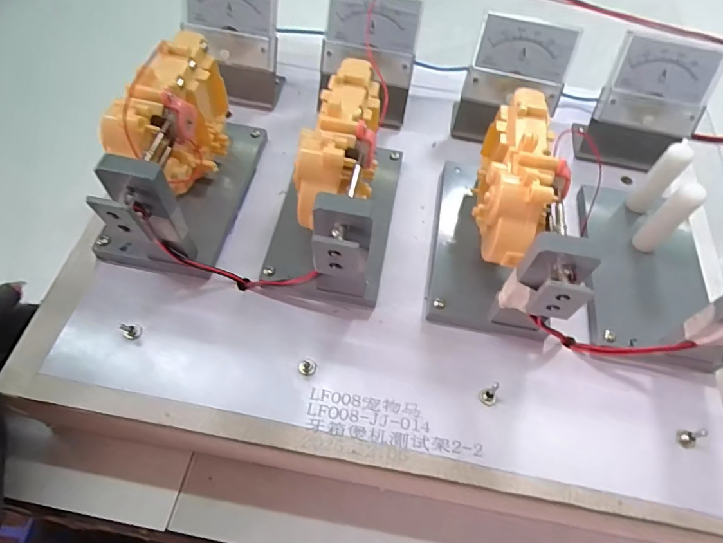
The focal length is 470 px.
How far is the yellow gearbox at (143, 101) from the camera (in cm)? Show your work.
Edges: (202, 35), (110, 153)
Physical size ≈ 8.4 cm
Size in pixels = √((202 − 110)² + (153 − 35)²) = 150 px
Depth = focal length × physical size ÷ size in pixels = 470 × 8.4 ÷ 150 = 26.3 cm
